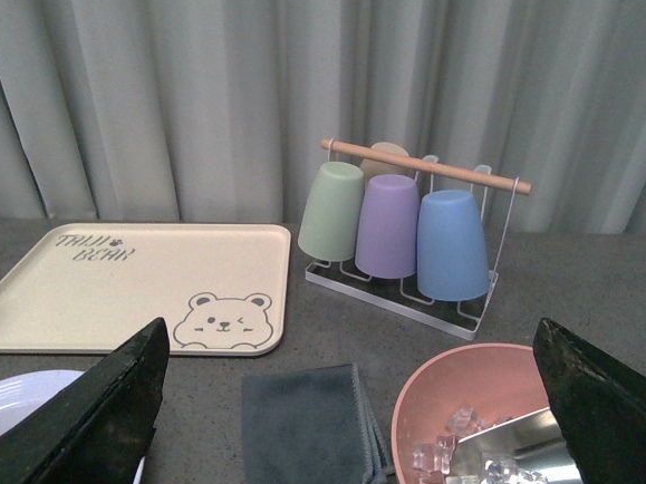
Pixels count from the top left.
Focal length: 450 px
1. Work out how far the gripper fingertips are from the pink bowl at (488, 377).
Approximately 333mm.
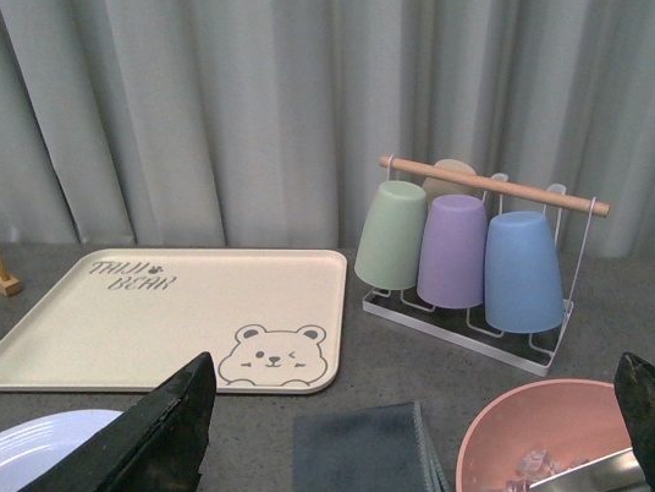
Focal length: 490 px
2. Work out how far the gripper fingertips are from the pink bowl at (567, 417).
Approximately 334mm.
